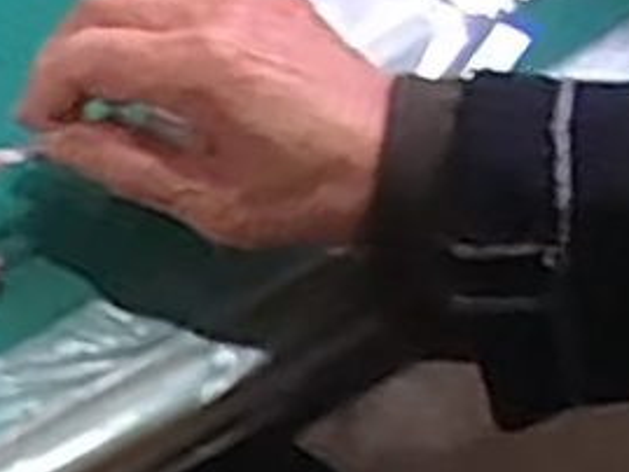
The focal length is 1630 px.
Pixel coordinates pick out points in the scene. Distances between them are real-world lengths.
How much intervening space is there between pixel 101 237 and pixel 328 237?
0.094 m

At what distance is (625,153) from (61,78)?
0.568ft

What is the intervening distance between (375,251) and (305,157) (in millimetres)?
36

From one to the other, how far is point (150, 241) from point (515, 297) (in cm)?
12.8

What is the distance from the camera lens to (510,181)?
18.85 inches

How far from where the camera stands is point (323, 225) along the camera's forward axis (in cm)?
49.7

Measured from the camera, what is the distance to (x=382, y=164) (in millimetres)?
488

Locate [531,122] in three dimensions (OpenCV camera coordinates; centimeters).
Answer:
(6.4, -3.4, 48.4)

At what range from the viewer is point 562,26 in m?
0.612

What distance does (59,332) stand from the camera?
20.41 inches

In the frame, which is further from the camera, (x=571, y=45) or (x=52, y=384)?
(x=571, y=45)

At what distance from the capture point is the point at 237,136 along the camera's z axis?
1.590ft

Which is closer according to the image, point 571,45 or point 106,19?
point 106,19

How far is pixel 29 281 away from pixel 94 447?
61 mm

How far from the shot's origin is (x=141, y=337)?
51.9 cm

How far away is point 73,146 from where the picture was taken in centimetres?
51.1

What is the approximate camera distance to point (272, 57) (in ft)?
1.606

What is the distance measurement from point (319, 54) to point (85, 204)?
103 mm

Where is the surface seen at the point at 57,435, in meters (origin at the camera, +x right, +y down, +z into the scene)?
(-0.079, 0.061, 0.501)

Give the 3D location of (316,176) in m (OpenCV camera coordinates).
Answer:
(0.001, -0.018, 0.487)
